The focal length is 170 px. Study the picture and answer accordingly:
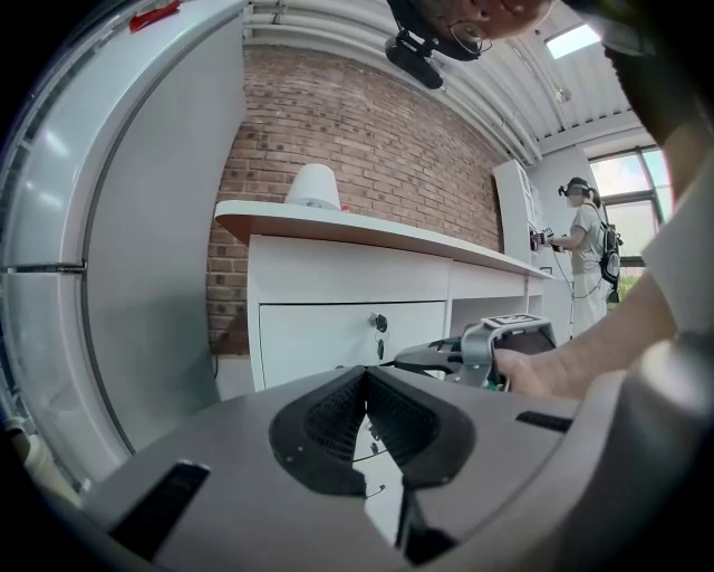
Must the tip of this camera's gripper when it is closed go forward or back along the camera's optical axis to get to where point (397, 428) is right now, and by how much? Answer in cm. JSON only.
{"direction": "back", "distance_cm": 4.1}

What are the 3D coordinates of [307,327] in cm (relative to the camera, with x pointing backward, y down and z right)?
(-19.2, 5.1, -6.0)

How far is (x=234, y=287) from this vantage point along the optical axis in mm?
601

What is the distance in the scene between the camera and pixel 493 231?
1292 millimetres

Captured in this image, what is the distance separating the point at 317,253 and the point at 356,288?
2.60 inches

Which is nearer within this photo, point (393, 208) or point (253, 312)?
point (253, 312)

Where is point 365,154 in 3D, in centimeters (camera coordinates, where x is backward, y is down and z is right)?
(-79.5, -71.9, 3.8)

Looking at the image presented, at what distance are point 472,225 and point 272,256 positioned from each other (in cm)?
146.5

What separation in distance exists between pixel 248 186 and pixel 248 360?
747 millimetres

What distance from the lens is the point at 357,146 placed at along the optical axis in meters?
0.776

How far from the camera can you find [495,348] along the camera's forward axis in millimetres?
127

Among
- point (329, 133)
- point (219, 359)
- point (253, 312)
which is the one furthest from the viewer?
point (329, 133)

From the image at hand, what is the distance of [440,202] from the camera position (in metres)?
1.007

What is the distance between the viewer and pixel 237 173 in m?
0.572

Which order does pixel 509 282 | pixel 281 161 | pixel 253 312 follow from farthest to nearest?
pixel 281 161, pixel 509 282, pixel 253 312

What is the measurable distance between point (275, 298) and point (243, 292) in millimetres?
577

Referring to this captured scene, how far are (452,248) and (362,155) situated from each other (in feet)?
2.866

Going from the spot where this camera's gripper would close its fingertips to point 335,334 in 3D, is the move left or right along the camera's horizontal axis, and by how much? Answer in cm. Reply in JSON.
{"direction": "left", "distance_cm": 3.7}

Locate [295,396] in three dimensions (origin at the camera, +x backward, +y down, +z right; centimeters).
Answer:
(-6.5, 5.0, -2.8)

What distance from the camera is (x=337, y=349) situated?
20.7cm

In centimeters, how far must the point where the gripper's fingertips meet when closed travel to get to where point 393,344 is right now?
14.2

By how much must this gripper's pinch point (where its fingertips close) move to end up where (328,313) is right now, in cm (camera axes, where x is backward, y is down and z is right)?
(-9.2, -1.9, -4.4)

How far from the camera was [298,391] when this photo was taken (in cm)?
7.0

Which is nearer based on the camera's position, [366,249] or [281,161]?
[366,249]

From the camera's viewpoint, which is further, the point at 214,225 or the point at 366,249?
the point at 214,225

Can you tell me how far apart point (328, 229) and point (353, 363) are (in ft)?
0.561

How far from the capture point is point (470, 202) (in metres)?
1.144
